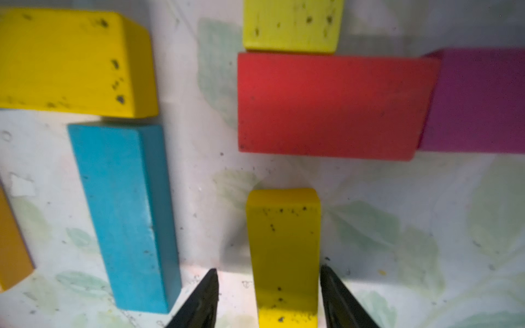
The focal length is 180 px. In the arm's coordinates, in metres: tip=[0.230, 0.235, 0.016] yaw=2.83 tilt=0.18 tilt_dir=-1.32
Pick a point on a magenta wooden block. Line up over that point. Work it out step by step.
Magenta wooden block: at (476, 112)
Going straight down, the gripper lands at: (264, 272)
Offset right in the image ≈ 0.067 m
Offset up in the image ≈ 0.076 m
Image right, in the arm's axes = (cos(yaw), sin(yaw)) = (cos(2.83), sin(2.83)) = (-0.952, 0.307)
Image up, in the arm's axes = (-sin(yaw), cos(yaw)) = (-0.307, -0.952)
Move = offset right × image right + offset up × image up = 0.067 × (-0.952, 0.307) + 0.076 × (-0.307, -0.952) = (-0.087, -0.052) m
Goal = tip + move = (0.230, 0.235) + (-0.087, -0.052) = (0.143, 0.183) m
Distance to move = √((-0.087)² + (-0.052)²) = 0.101 m
Already lined up (within 0.02 m)? 0.101 ≥ 0.02, so no
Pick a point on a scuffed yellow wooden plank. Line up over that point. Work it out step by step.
Scuffed yellow wooden plank: at (285, 25)
Going straight down, the gripper lands at: (264, 272)
Offset right in the image ≈ 0.007 m
Offset up in the image ≈ 0.098 m
Image right, in the arm's axes = (cos(yaw), sin(yaw)) = (cos(2.83), sin(2.83)) = (-0.952, 0.307)
Image up, in the arm's axes = (-sin(yaw), cos(yaw)) = (-0.307, -0.952)
Move = offset right × image right + offset up × image up = 0.007 × (-0.952, 0.307) + 0.098 × (-0.307, -0.952) = (-0.037, -0.091) m
Goal = tip + move = (0.230, 0.235) + (-0.037, -0.091) = (0.193, 0.144) m
Distance to move = √((-0.037)² + (-0.091)²) = 0.098 m
Already lined up (within 0.02 m)? 0.098 ≥ 0.02, so no
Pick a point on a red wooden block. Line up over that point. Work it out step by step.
Red wooden block: at (334, 106)
Going straight down, the gripper lands at: (264, 272)
Offset right in the image ≈ 0.024 m
Offset up in the image ≈ 0.077 m
Image right, in the arm's axes = (cos(yaw), sin(yaw)) = (cos(2.83), sin(2.83)) = (-0.952, 0.307)
Image up, in the arm's axes = (-sin(yaw), cos(yaw)) = (-0.307, -0.952)
Move = offset right × image right + offset up × image up = 0.024 × (-0.952, 0.307) + 0.077 × (-0.307, -0.952) = (-0.046, -0.066) m
Goal = tip + move = (0.230, 0.235) + (-0.046, -0.066) = (0.184, 0.169) m
Distance to move = √((-0.046)² + (-0.066)²) = 0.080 m
Already lined up (within 0.02 m)? 0.080 ≥ 0.02, so no
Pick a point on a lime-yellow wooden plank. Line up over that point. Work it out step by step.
Lime-yellow wooden plank: at (283, 213)
Going straight down, the gripper lands at: (264, 272)
Offset right in the image ≈ 0.008 m
Offset up in the image ≈ 0.039 m
Image right, in the arm's axes = (cos(yaw), sin(yaw)) = (cos(2.83), sin(2.83)) = (-0.952, 0.307)
Image up, in the arm's axes = (-sin(yaw), cos(yaw)) = (-0.307, -0.952)
Move = offset right × image right + offset up × image up = 0.008 × (-0.952, 0.307) + 0.039 × (-0.307, -0.952) = (-0.020, -0.035) m
Goal = tip + move = (0.230, 0.235) + (-0.020, -0.035) = (0.210, 0.200) m
Distance to move = √((-0.020)² + (-0.035)²) = 0.040 m
Already lined up (within 0.02 m)? 0.040 ≥ 0.02, so no
